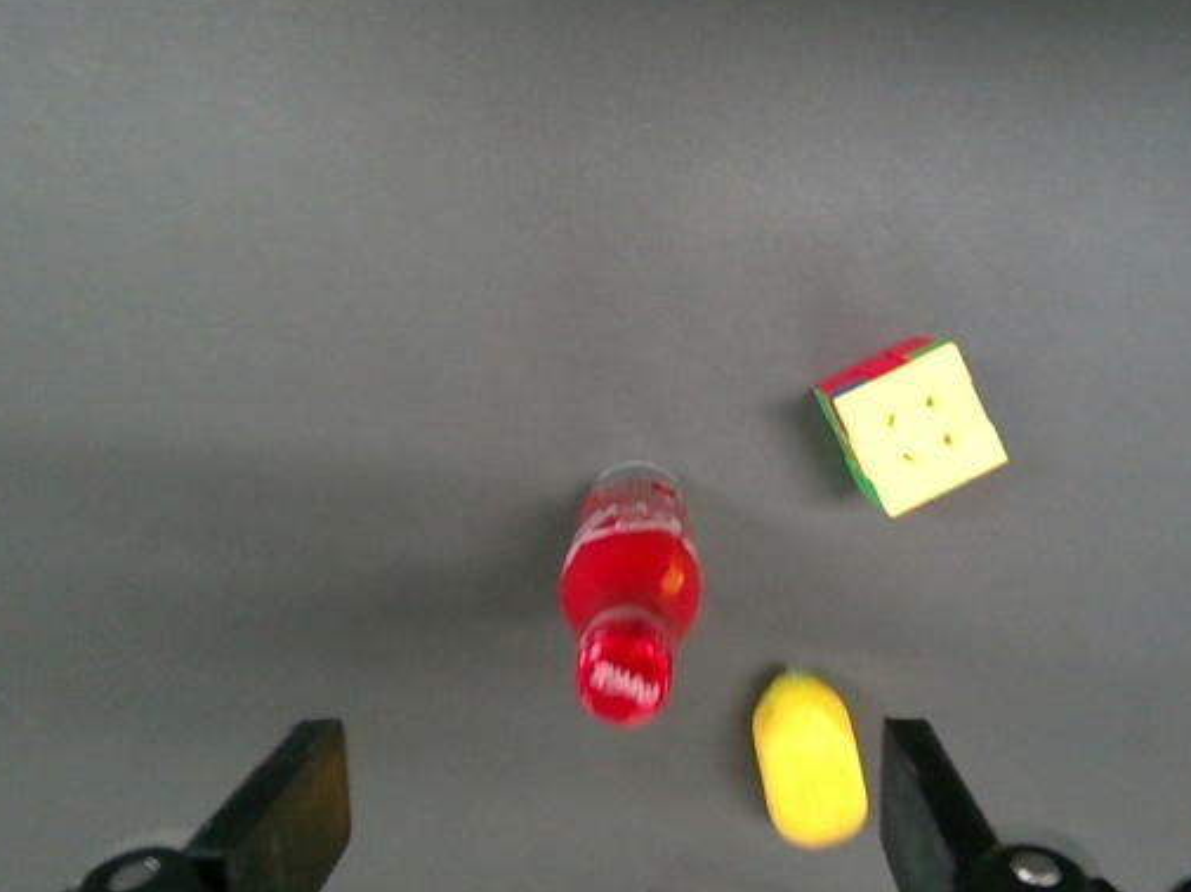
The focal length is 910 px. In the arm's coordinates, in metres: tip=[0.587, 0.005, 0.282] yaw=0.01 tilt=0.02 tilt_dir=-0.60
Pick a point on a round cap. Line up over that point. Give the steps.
Round cap: at (621, 652)
Spot straight below the gripper: (629, 485)
Gap right in the picture ≈ 0.000 m
Gap up in the picture ≈ -0.024 m
Picture right, in the arm's axes = (cos(yaw), sin(yaw)) = (cos(0.01), sin(0.01)) = (1.000, 0.010)
Picture up, in the arm's axes = (-sin(yaw), cos(yaw)) = (-0.010, 1.000)
Move = gap right · picture right + gap up · picture up = 0.000 · (1.000, 0.010) + (-0.024) · (-0.010, 1.000) = (0.000, -0.024) m
Goal = tip + move = (0.587, 0.005) + (0.000, -0.024) = (0.587, -0.019) m
Length of the move = √(0.000² + (-0.024)²) = 0.024 m
Lined up already (within 0.02 m)? 0.024 ≥ 0.02, so no
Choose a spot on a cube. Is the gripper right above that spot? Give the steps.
Cube: at (904, 411)
Spot straight below the gripper: (629, 485)
Gap right in the picture ≈ 0.111 m
Gap up in the picture ≈ 0.026 m
Picture right, in the arm's axes = (cos(yaw), sin(yaw)) = (cos(0.01), sin(0.01)) = (1.000, 0.010)
Picture up, in the arm's axes = (-sin(yaw), cos(yaw)) = (-0.010, 1.000)
Move = gap right · picture right + gap up · picture up = 0.111 · (1.000, 0.010) + 0.026 · (-0.010, 1.000) = (0.111, 0.027) m
Goal = tip + move = (0.587, 0.005) + (0.111, 0.027) = (0.698, 0.032) m
Length of the move = √(0.111² + 0.027²) = 0.114 m
Lined up (within 0.02 m)? 0.114 ≥ 0.02, so no
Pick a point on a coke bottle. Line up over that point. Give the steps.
Coke bottle: at (633, 581)
Spot straight below the gripper: (629, 485)
Gap right in the picture ≈ 0.002 m
Gap up in the picture ≈ -0.014 m
Picture right, in the arm's axes = (cos(yaw), sin(yaw)) = (cos(0.01), sin(0.01)) = (1.000, 0.010)
Picture up, in the arm's axes = (-sin(yaw), cos(yaw)) = (-0.010, 1.000)
Move = gap right · picture right + gap up · picture up = 0.002 · (1.000, 0.010) + (-0.014) · (-0.010, 1.000) = (0.002, -0.014) m
Goal = tip + move = (0.587, 0.005) + (0.002, -0.014) = (0.589, -0.009) m
Length of the move = √(0.002² + (-0.014)²) = 0.014 m
Lined up already (within 0.02 m)? 0.014 < 0.02, so yes
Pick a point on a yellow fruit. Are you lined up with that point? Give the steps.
Yellow fruit: at (800, 727)
Spot straight below the gripper: (629, 485)
Gap right in the picture ≈ 0.068 m
Gap up in the picture ≈ -0.107 m
Picture right, in the arm's axes = (cos(yaw), sin(yaw)) = (cos(0.01), sin(0.01)) = (1.000, 0.010)
Picture up, in the arm's axes = (-sin(yaw), cos(yaw)) = (-0.010, 1.000)
Move = gap right · picture right + gap up · picture up = 0.068 · (1.000, 0.010) + (-0.107) · (-0.010, 1.000) = (0.069, -0.106) m
Goal = tip + move = (0.587, 0.005) + (0.069, -0.106) = (0.656, -0.101) m
Length of the move = √(0.069² + (-0.106)²) = 0.126 m
Lined up (within 0.02 m)? 0.126 ≥ 0.02, so no
